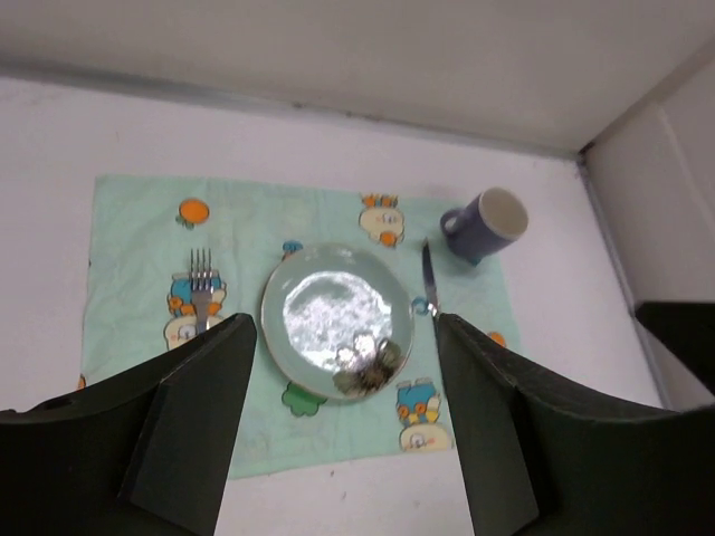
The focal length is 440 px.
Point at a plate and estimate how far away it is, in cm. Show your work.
Pixel: (336, 309)
Opposite edges: (337, 245), (337, 398)
Size in pixels = 398 − 245 = 153 px
True size ≈ 19.9 cm
Distance from the camera = focal length × true size ÷ size in pixels = 440 × 19.9 ÷ 153 = 57.2 cm
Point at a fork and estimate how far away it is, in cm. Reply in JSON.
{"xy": [199, 276], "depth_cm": 50.8}
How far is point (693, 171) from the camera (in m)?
0.726
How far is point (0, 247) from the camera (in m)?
0.448
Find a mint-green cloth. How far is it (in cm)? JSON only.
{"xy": [142, 237], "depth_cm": 50.3}
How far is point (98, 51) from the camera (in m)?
0.546
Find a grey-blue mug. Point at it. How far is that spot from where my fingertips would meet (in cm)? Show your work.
Where the fingertips would meet: at (343, 322), depth ≈ 14.9 cm
Grey-blue mug: at (477, 229), depth ≈ 59.2 cm
Forward = object depth − fingertip depth = 59.2 − 14.9 = 44.3 cm
Right of the fingertips ≈ 16.4 cm
Down from the fingertips ≈ -7.7 cm
Straight-line distance = √(forward² + right² + down²) = √(44.3² + 16.4² + (-7.7)²) = 47.9 cm
